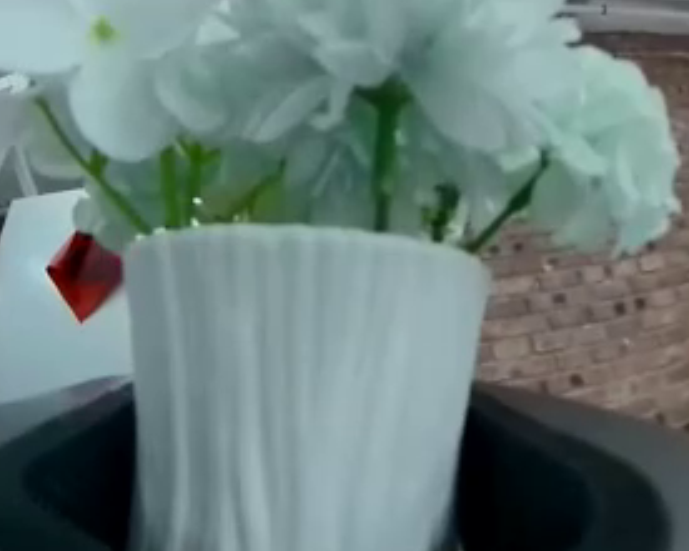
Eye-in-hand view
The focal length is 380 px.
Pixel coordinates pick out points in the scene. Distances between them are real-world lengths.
(1) Tell me the distance between the spot at (364, 144) and the spot at (412, 108).
Solution: 0.4 inches
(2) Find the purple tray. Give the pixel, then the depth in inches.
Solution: This image doesn't seem to have a purple tray in it.
(3) I want to know how far the spot at (422, 73) is from the camera.
Solution: 2.3 inches
(4) Is the ribbed white vase seen at (299, 462) less than 4 inches from the camera? (Y/N)
Solution: Y
